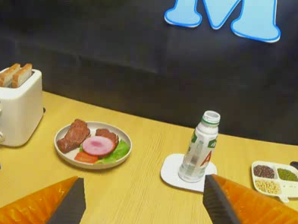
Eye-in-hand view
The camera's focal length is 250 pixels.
point-to-point distance the white toaster at [10, 107]–the bottle at [199, 147] (metres)	0.45
farther target (the bottle at [199, 147], the surface at [33, 215])	bottle at [199, 147]
estimated 3D distance, the surface at [196, 32] to the small divided dish at [279, 179] (metres)	0.55
the surface at [255, 206] / the surface at [28, 25] distance (metres)	1.01
